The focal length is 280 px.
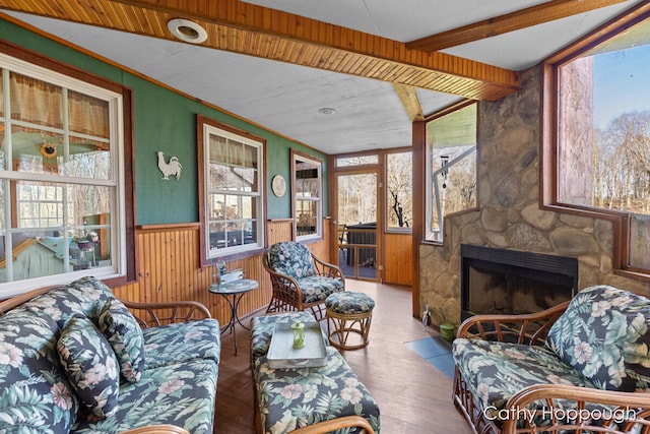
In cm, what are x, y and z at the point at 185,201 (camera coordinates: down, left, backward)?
(-15, 142, -283)

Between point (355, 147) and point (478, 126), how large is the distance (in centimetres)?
266

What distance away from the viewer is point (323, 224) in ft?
18.3

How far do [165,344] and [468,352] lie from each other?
1.93m

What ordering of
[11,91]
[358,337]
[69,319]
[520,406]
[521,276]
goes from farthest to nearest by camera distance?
1. [358,337]
2. [521,276]
3. [11,91]
4. [69,319]
5. [520,406]

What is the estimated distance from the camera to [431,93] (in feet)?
8.93

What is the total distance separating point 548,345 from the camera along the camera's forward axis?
179cm

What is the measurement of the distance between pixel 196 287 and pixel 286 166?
233cm

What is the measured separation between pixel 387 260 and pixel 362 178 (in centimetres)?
168

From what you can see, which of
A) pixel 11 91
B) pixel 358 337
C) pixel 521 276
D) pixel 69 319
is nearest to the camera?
pixel 69 319

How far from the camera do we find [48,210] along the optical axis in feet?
6.27

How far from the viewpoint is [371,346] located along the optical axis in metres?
2.80

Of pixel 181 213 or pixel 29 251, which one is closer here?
pixel 29 251

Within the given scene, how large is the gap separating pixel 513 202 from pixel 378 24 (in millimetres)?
1796

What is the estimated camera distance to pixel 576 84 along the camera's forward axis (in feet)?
6.83

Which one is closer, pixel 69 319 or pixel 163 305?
pixel 69 319

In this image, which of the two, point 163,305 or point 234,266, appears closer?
point 163,305

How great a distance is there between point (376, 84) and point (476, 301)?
7.75ft

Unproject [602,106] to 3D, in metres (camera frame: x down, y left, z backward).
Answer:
(-0.76, -1.91, -1.92)

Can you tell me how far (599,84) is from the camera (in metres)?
1.93

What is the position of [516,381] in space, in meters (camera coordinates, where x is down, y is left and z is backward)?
(0.85, -0.99, -1.44)

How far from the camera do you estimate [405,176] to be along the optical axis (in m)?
5.14

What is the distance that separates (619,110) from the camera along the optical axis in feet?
6.00
